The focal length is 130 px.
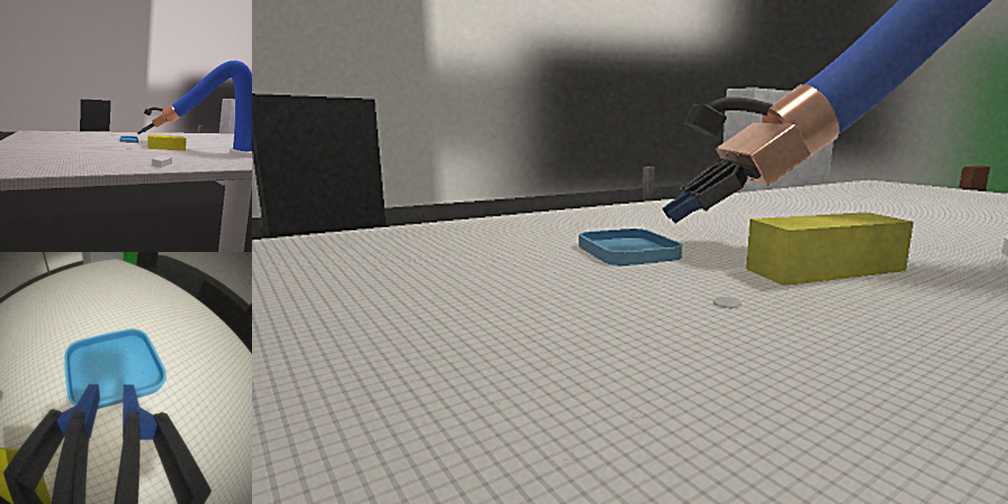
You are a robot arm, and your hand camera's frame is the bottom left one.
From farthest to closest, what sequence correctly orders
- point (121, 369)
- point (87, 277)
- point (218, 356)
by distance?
1. point (87, 277)
2. point (218, 356)
3. point (121, 369)

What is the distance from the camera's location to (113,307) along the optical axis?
20.3 centimetres

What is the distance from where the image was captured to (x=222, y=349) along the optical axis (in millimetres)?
171

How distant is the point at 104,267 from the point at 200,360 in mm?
457

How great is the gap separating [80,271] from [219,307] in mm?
1776

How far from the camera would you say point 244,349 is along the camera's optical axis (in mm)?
178

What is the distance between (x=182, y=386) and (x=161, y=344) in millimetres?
65

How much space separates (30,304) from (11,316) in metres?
0.065

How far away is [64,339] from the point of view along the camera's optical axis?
168mm

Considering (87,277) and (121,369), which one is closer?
(121,369)

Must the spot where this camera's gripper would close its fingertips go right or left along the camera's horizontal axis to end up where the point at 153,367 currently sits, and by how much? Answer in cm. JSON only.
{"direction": "right", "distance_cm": 4.4}

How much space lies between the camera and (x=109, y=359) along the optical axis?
0.150 m

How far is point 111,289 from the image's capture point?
0.238m

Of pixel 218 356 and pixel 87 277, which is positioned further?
pixel 87 277

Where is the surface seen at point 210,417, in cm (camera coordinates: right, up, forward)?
(10.1, -4.6, 12.3)

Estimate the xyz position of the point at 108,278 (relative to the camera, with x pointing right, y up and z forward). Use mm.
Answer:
(-48, 274, 274)

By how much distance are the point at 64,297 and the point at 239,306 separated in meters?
1.814

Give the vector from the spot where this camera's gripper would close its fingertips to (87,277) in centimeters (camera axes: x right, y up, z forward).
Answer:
(-10.3, 30.7, 18.9)

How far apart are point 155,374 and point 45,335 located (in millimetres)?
183

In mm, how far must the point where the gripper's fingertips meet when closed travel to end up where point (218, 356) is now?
179

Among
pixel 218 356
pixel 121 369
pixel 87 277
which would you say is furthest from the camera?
pixel 87 277

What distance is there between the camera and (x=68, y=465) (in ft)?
0.117

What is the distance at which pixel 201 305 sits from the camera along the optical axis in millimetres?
232

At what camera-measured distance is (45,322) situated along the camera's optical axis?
189 mm

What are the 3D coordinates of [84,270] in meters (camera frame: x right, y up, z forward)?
(-0.150, 0.386, 0.326)
